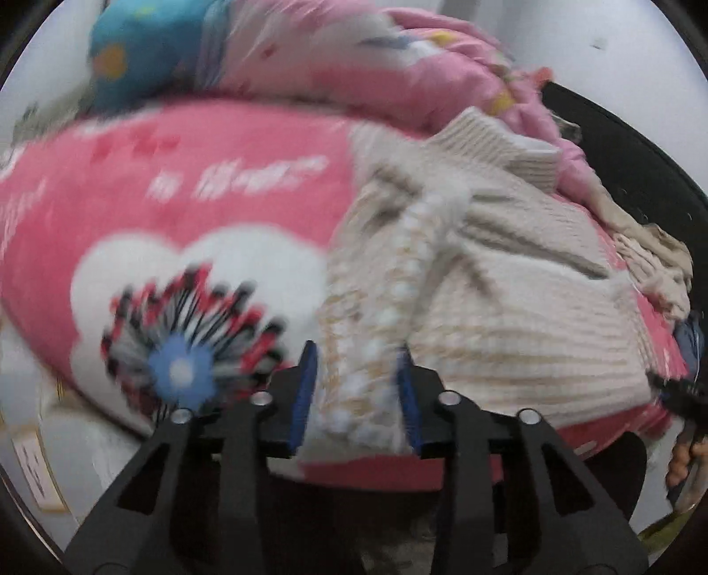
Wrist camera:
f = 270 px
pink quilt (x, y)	(376, 67)
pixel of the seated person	Not visible
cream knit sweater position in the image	(478, 274)
